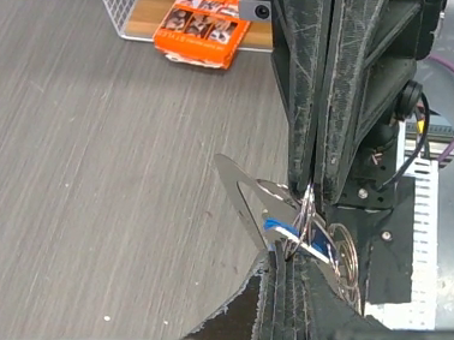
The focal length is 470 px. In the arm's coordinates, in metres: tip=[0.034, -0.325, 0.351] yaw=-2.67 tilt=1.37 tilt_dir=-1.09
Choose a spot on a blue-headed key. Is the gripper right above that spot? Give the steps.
Blue-headed key: at (294, 232)
Going straight down, the gripper lands at: (287, 263)
Offset right in the picture ≈ 0.003 m
Offset up in the picture ≈ 0.004 m
Picture right, in the arm's axes = (cos(yaw), sin(yaw)) = (cos(-2.67), sin(-2.67)) = (-0.891, -0.454)
Picture up, in the arm's axes = (-sin(yaw), cos(yaw)) = (0.454, -0.891)
Move = offset right * picture right + offset up * picture up = 0.003 * (-0.891, -0.454) + 0.004 * (0.454, -0.891) = (-0.001, -0.005) m
New position = tip + move = (0.034, -0.325) + (-0.001, -0.005) = (0.033, -0.330) m
Distance to move = sqrt((-0.001)^2 + (-0.005)^2) = 0.005 m
Lined up (within 0.02 m)? 0.005 < 0.02, so yes
